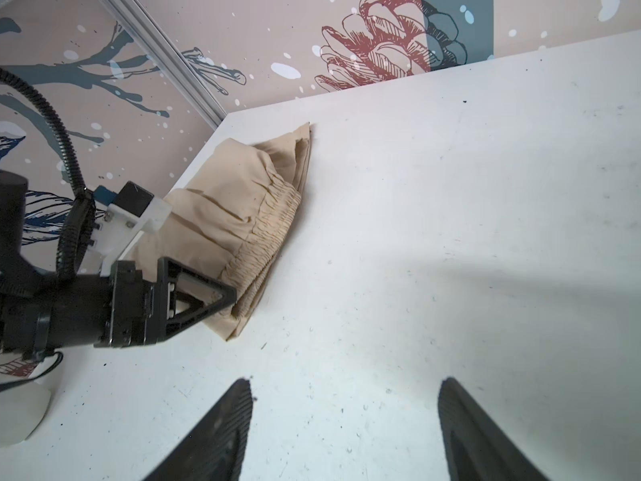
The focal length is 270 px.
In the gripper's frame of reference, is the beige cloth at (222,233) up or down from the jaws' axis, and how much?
It's 64 mm down.
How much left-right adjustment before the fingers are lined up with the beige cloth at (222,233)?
Estimate: 154 mm left.
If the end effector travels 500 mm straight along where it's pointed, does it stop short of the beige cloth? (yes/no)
no
